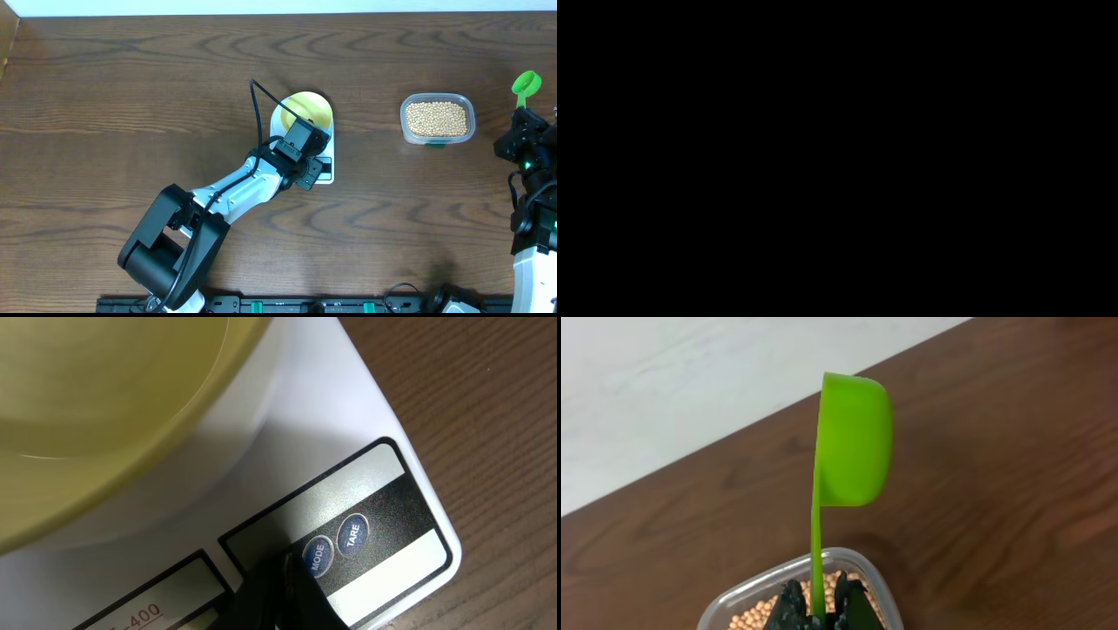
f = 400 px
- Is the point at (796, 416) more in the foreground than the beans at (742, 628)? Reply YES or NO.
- NO.
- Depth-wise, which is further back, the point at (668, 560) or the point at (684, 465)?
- The point at (684, 465).
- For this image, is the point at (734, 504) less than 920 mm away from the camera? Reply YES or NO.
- YES.
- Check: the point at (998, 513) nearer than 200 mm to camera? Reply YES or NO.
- NO.
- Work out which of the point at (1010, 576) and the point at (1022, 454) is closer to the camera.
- The point at (1010, 576).
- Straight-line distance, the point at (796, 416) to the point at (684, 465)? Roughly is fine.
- 180 mm.
